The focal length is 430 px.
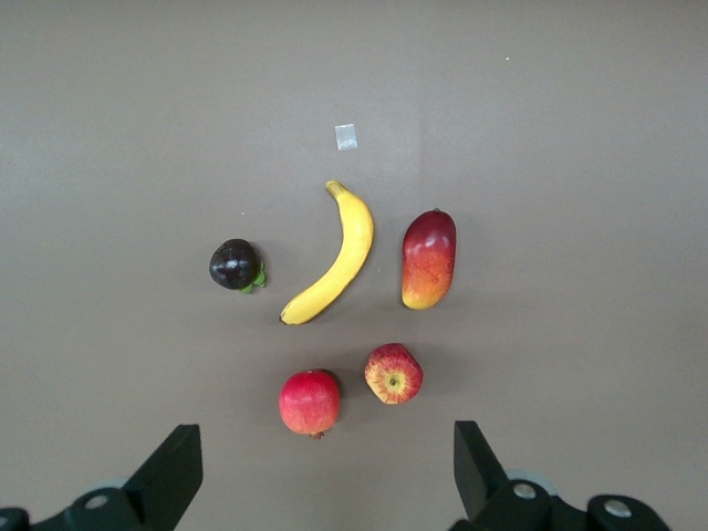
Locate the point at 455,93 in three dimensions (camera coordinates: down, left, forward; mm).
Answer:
(-215, -119, 518)

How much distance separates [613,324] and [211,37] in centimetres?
62.2

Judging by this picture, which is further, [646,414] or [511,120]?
[646,414]

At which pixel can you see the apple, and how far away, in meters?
(392, 373), 0.511 meters

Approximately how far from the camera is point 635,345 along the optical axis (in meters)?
0.552

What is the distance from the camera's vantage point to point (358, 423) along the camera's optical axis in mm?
584

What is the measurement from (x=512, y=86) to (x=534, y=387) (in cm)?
38.4

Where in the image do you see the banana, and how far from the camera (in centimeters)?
(336, 270), 52.3 centimeters

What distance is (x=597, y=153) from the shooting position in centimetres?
52.1

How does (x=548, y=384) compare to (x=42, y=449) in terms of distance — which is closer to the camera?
(x=548, y=384)

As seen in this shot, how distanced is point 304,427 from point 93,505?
1.452 feet

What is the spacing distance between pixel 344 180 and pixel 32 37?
1.395 feet

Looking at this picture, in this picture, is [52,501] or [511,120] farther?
[52,501]

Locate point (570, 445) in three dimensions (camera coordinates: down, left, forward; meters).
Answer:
(0.237, -0.288, 0.576)

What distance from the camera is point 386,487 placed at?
596 millimetres

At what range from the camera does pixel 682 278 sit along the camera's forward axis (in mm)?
538

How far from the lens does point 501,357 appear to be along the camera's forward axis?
0.562 meters

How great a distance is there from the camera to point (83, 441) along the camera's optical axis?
60.7cm

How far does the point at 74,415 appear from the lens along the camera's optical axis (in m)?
0.602
